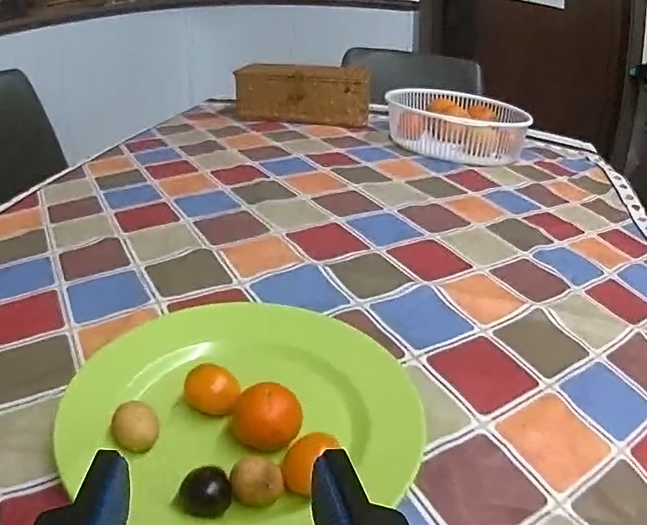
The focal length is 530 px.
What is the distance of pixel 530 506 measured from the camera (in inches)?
10.51

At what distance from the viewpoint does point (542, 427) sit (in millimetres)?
324

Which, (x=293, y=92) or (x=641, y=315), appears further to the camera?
(x=293, y=92)

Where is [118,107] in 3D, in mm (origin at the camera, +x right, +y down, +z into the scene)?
(-636, -515, 1574)

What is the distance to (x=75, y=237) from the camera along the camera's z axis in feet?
1.730

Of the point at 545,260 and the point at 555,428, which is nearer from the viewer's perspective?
the point at 555,428

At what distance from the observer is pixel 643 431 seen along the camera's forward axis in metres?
0.322

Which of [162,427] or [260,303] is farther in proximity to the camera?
[260,303]

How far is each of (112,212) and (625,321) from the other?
563mm

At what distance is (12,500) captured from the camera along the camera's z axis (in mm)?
237

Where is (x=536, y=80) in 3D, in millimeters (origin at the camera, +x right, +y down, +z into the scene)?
(976, -819, 2164)

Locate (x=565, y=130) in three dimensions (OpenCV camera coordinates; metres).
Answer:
(1.127, -0.616, 2.223)

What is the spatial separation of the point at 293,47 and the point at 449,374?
1806 millimetres

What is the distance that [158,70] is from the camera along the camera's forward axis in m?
1.776

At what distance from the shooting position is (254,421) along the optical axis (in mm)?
276

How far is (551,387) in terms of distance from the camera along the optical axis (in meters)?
0.361

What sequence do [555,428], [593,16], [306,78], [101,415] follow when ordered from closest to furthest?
[101,415] < [555,428] < [306,78] < [593,16]

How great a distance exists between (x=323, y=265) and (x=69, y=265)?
24.6 cm

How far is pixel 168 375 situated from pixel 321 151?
556mm

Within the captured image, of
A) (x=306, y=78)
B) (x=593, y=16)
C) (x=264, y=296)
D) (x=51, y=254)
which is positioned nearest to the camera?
(x=264, y=296)

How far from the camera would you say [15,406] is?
0.991ft

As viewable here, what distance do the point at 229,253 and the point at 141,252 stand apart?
0.290ft

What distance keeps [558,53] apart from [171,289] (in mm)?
2246
